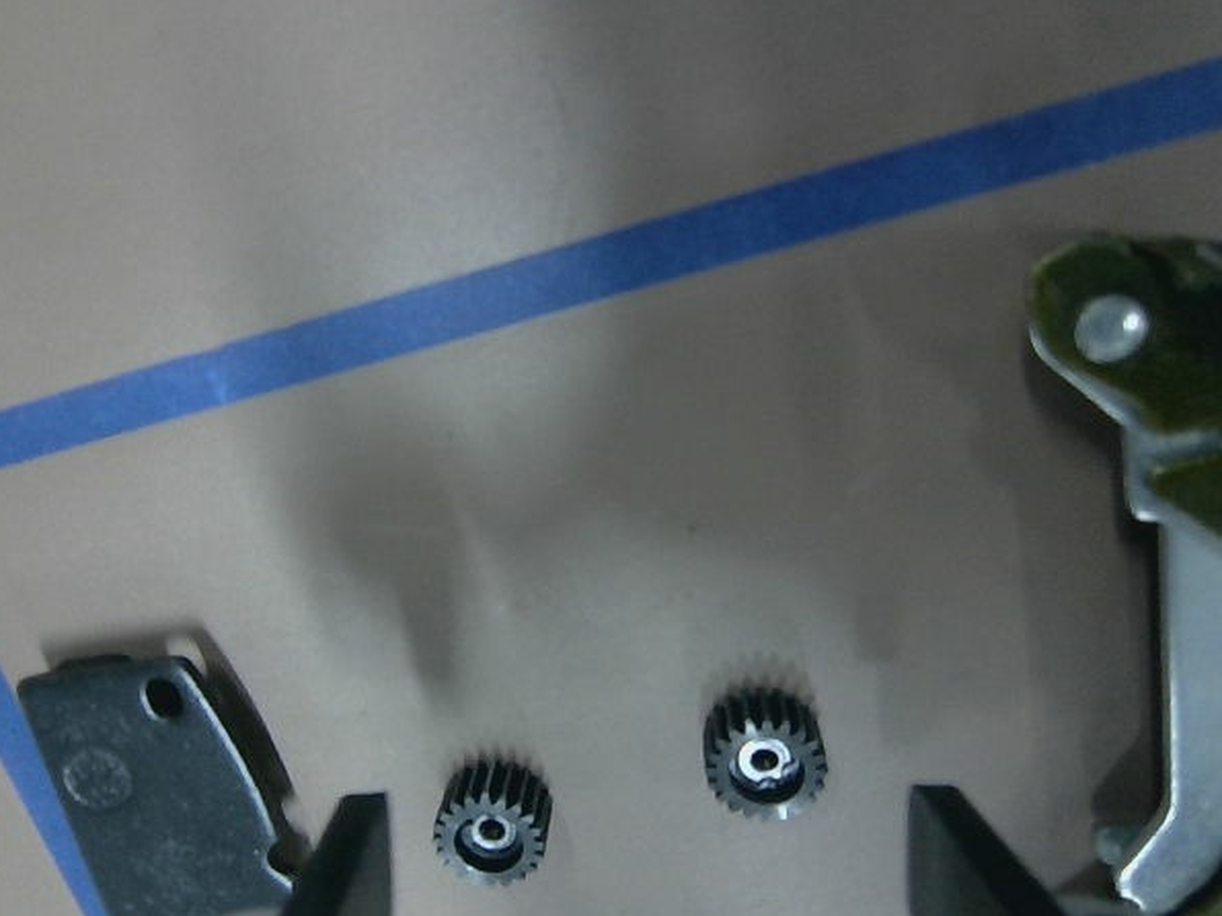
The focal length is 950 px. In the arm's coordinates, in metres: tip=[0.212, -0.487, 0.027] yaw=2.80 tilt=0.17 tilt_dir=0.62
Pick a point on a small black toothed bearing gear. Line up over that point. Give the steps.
Small black toothed bearing gear: pixel (493, 818)
Where the gripper would land: (647, 752)
Offset right in the picture ~ -0.029 m
Offset up in the picture ~ -0.014 m
Picture right, in the arm's axes = (cos(yaw), sin(yaw)) = (cos(2.80), sin(2.80)) = (-0.942, 0.335)
Picture up, in the arm's axes = (-sin(yaw), cos(yaw)) = (-0.335, -0.942)
Move = offset right * picture right + offset up * picture up = -0.029 * (-0.942, 0.335) + (-0.014) * (-0.335, -0.942) = (0.032, 0.003) m
Target = tip + move = (0.212, -0.487) + (0.032, 0.003) = (0.244, -0.484) m
Distance to move = sqrt(0.032**2 + 0.003**2) = 0.032 m
Lined up to begin with (within 0.02 m)? 0.032 >= 0.02, so no
